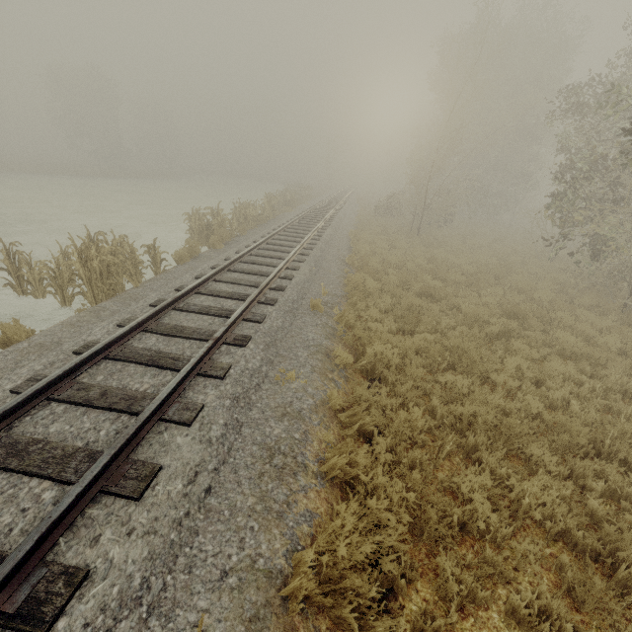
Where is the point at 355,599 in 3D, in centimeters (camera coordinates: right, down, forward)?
(36, 264, 293)

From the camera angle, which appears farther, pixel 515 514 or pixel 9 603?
pixel 515 514

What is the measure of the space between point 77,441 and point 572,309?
44.3 feet

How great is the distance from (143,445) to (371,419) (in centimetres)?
305

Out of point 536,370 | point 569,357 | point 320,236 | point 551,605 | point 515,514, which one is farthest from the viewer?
point 320,236

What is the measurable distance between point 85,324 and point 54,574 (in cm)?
489

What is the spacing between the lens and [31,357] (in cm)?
512

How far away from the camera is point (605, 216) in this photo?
38.3 feet

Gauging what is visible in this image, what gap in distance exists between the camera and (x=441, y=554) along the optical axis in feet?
10.6

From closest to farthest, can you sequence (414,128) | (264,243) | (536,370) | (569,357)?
(536,370)
(569,357)
(264,243)
(414,128)

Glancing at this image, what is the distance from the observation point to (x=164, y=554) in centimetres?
277

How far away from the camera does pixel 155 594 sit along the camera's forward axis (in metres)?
2.54

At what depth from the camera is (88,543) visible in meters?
2.70

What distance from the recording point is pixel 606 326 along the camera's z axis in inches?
354

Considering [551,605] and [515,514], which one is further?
[515,514]

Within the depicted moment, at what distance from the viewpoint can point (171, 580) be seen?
266 cm

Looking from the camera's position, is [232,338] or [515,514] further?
[232,338]

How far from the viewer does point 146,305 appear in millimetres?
6891

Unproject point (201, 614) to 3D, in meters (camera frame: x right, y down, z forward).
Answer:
(-0.83, 2.18, 2.30)

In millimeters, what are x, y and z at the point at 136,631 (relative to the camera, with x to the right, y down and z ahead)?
(-1326, 2334, 2338)

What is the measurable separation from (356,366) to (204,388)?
2960 mm

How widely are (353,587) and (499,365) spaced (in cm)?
521

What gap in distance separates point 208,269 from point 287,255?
10.8ft
